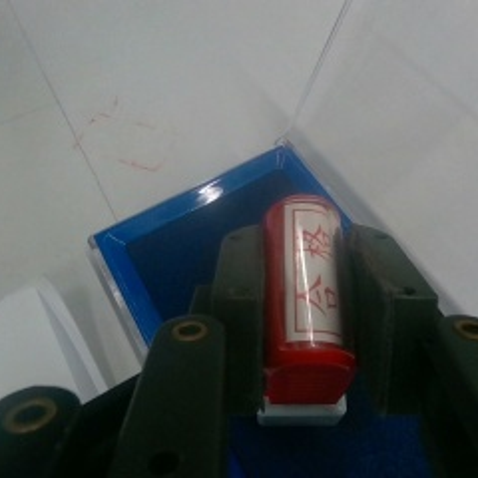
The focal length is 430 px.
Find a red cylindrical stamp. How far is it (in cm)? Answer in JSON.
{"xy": [309, 359], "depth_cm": 8.2}
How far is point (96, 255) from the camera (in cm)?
15.6
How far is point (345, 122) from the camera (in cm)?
19.8
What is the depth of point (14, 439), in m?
0.05
